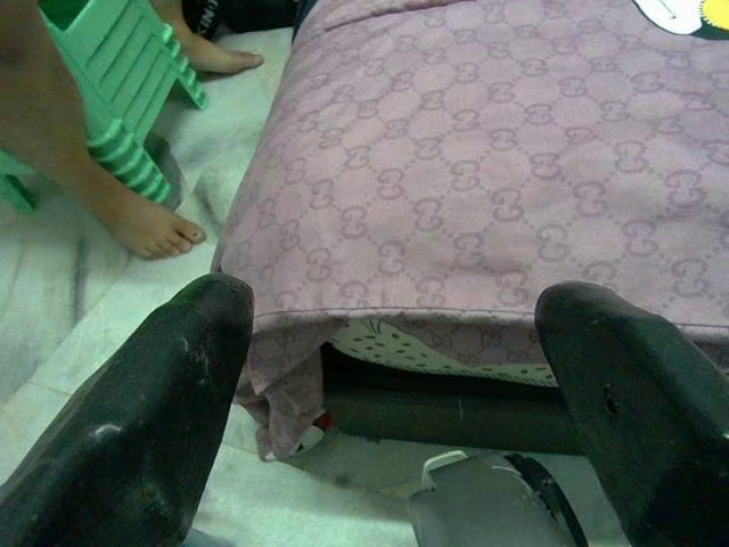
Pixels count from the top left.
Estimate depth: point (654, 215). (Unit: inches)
It's about 7.0in away.
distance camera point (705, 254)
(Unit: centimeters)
About 17.3cm.
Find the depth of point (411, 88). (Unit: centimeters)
That's 23.6cm.
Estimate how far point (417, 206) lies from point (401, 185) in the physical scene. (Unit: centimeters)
1.3cm
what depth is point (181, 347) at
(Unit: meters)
Maybe 0.066m.
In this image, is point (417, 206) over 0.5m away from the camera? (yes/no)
No.
